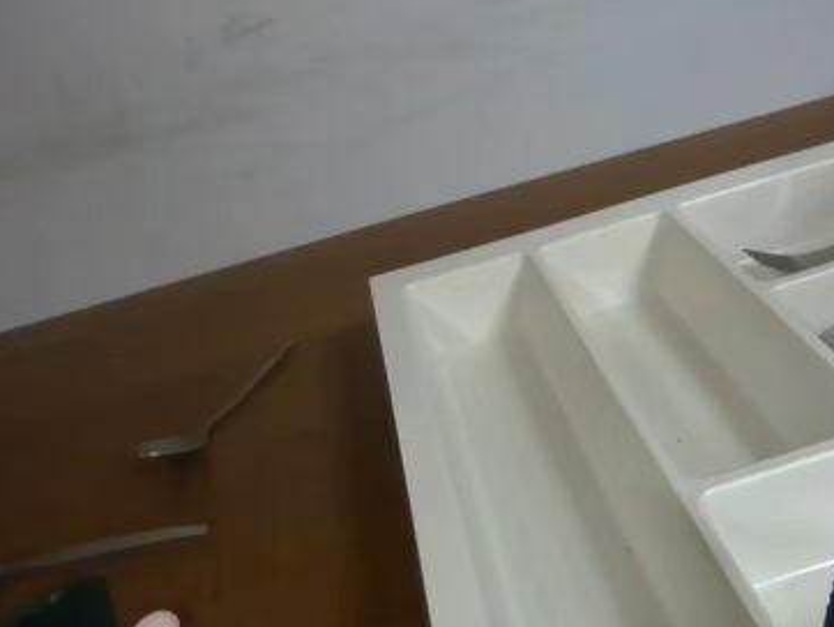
**Starting from the centre of the picture, which direction leads away from the tray located at x=662, y=459, right or left?**
left

**Is the pixel column number of the tray located at x=662, y=459 lower than that of the image's centre column?**
no

